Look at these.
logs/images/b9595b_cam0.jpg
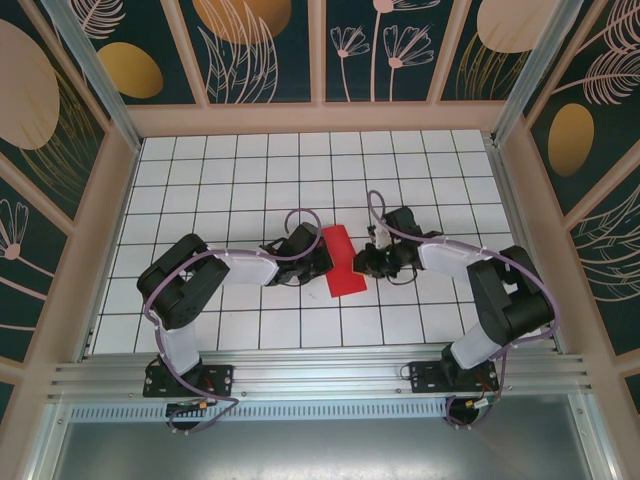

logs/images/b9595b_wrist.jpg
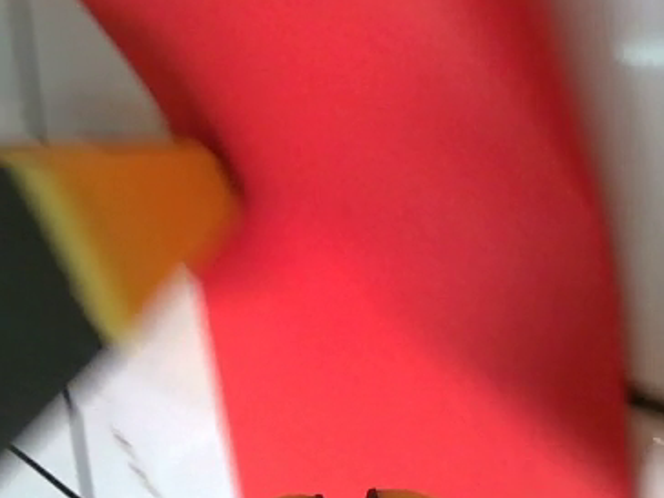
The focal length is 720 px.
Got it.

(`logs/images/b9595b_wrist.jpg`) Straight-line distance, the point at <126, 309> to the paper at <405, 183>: 5 centimetres.
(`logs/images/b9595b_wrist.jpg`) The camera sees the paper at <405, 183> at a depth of 12 centimetres.
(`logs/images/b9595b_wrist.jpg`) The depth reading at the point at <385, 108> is 11 centimetres.
